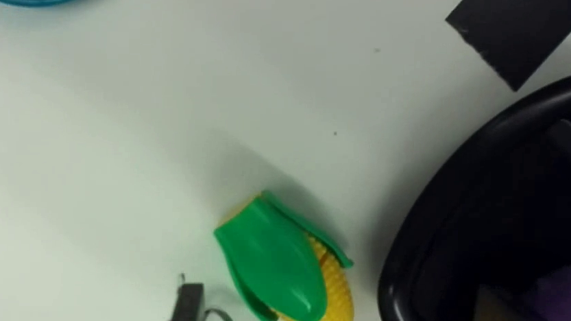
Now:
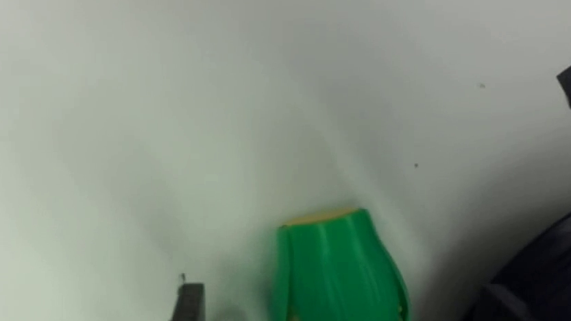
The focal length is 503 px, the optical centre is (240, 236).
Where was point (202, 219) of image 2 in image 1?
[175, 219]
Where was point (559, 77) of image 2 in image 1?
[448, 19]
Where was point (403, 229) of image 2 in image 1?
[338, 186]
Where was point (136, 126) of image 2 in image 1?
[108, 165]
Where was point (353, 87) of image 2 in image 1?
[266, 86]
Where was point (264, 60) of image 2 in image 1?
[189, 87]
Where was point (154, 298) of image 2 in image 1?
[156, 285]
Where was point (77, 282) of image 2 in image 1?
[98, 287]
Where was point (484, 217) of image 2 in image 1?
[407, 158]
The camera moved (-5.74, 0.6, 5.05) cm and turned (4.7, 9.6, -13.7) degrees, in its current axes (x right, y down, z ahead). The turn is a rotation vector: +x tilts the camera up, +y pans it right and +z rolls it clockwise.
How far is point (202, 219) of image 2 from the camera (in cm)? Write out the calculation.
Same point in image 1: (175, 219)
Lens distortion: small
With the camera's turn undone = (175, 219) rotated by (-4.7, -9.6, 13.7) degrees = (89, 234)
Disparity in x = 89 - 202 = -113 px
Pixels from centre = 89 - 240 = -151 px
Depth = (focal length · move right - pixels from centre · move ahead) / disparity = (503 · (-5.74) - (-151) · 5.05) / (-113) = (-2887.22 - (-762.55)) / (-113) = -2124.67 / (-113) = 18.8 cm
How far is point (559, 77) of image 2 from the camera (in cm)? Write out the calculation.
Same point in image 1: (448, 19)
Lens distortion: small
With the camera's turn undone = (448, 19) rotated by (-4.7, -9.6, 13.7) degrees = (388, 118)
Disparity in x = 388 - 559 = -171 px
Pixels from centre = 388 - 240 = 148 px
Depth = (focal length · move right - pixels from centre · move ahead) / disparity = (503 · (-5.74) - 148 · 5.05) / (-171) = (-2887.22 - 747.4) / (-171) = -3634.62 / (-171) = 21.3 cm
